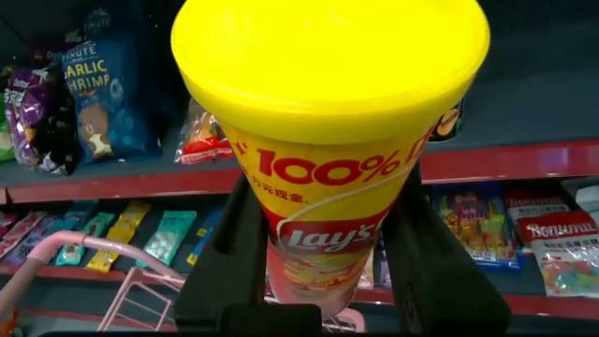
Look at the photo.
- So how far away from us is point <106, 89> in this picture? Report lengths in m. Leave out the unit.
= 0.604
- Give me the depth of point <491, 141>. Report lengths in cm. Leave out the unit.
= 36.2
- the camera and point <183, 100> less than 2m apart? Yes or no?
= yes
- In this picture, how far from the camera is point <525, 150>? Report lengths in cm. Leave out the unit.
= 34.8
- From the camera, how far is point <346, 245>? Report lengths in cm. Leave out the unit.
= 9.1
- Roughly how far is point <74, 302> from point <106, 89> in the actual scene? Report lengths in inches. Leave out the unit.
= 53.1
